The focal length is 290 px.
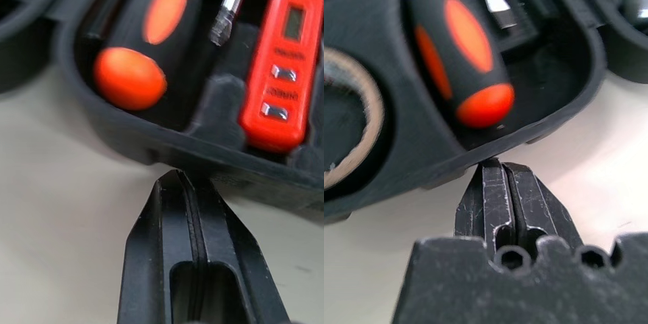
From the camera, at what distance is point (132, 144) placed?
8.5cm

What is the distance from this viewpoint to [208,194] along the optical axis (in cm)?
7.6

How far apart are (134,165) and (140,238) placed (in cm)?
4.2

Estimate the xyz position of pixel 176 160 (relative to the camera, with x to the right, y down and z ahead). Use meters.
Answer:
(0.004, 0.000, 0.083)

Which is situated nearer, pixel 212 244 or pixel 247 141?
pixel 212 244

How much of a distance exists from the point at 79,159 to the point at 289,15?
92 mm

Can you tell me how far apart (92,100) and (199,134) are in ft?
0.11

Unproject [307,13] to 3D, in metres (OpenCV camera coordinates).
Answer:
(0.053, -0.054, 0.106)

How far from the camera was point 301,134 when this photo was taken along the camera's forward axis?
0.09 m

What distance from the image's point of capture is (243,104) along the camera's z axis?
0.308 ft

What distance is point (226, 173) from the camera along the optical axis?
0.08m

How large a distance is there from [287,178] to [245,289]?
0.03 metres

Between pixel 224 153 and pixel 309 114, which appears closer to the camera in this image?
pixel 224 153

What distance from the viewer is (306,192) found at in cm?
7.6

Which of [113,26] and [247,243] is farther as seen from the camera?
[113,26]

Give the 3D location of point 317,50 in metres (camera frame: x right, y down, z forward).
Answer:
(0.055, -0.040, 0.103)

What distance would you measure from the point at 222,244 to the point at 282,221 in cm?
4.9

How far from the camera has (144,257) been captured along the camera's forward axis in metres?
0.06

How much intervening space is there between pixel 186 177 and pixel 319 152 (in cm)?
4.4

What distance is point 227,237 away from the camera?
64mm

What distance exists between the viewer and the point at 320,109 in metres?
0.10
